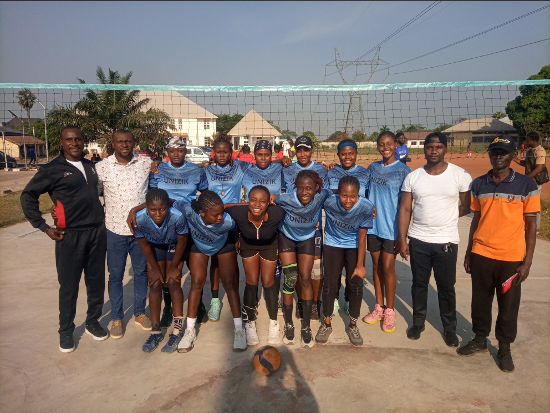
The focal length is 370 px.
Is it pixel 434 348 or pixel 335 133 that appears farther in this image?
pixel 335 133

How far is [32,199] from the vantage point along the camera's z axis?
10.9 feet

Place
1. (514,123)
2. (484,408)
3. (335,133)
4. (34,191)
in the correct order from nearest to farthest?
(484,408) → (34,191) → (335,133) → (514,123)

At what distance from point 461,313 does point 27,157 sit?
38980 millimetres

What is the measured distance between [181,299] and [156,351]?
514 millimetres

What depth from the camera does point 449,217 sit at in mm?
3469

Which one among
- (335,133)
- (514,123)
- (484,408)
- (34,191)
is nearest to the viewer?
(484,408)

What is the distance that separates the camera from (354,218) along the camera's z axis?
352 centimetres

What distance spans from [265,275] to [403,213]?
149 cm

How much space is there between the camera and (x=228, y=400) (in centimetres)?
273

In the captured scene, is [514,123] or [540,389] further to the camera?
[514,123]

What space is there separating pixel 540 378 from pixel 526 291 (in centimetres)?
199

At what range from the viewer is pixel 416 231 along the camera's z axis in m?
3.60

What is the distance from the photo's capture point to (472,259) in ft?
11.1

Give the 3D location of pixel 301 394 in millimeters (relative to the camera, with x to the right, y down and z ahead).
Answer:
(200, 1429, 2803)

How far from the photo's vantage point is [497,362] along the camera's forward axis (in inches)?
127

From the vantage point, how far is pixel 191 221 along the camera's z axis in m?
3.41

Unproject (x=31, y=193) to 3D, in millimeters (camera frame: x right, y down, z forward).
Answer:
(-2164, -116, 3277)

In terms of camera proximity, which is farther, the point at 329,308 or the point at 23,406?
the point at 329,308

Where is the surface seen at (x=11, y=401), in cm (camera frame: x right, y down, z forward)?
(-195, 144, 273)

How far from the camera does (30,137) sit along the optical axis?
3616 cm

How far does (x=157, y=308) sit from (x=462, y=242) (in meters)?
5.68

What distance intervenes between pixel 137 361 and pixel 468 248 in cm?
320
